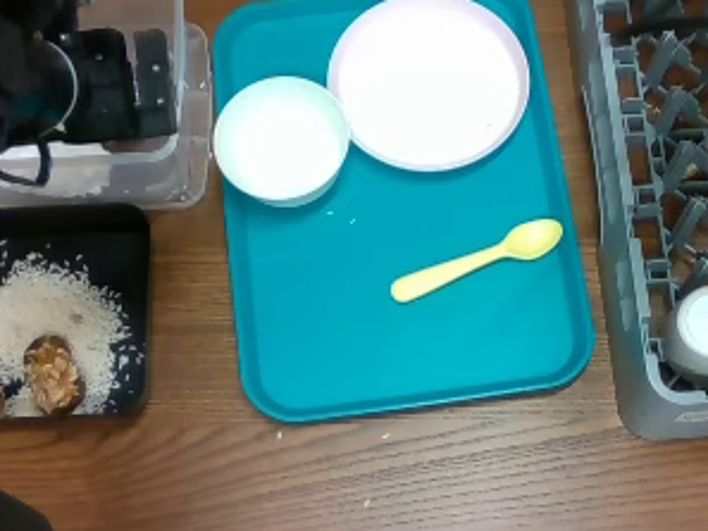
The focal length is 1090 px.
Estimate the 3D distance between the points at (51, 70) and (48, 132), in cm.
5.3
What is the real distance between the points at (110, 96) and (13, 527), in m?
0.308
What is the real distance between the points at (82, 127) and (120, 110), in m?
0.027
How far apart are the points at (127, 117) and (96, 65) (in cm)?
3.8
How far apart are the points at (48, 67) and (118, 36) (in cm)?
6.3
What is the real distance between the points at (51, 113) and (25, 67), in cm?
8.3
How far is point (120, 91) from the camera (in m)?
0.675
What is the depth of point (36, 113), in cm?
62.2
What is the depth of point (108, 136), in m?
0.684
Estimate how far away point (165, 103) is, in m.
0.693
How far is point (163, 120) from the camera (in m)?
0.694
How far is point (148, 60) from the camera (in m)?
0.693
